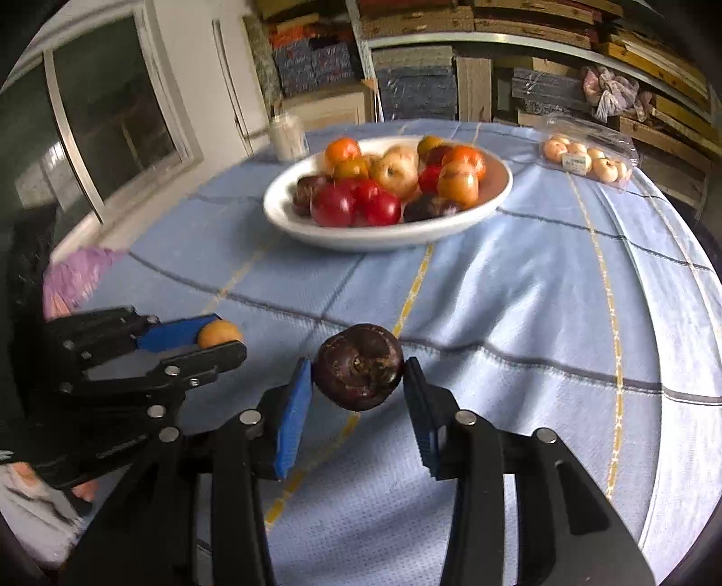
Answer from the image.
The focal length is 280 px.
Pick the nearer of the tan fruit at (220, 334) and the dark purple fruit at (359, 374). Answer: That's the dark purple fruit.
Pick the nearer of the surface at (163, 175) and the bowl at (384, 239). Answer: That's the bowl at (384, 239).
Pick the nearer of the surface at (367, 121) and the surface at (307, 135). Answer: That's the surface at (307, 135).
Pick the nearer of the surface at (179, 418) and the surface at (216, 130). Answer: That's the surface at (179, 418).
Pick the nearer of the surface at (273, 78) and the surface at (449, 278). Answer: That's the surface at (449, 278).
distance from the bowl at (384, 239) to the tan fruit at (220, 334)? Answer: Best guess: 121 mm.
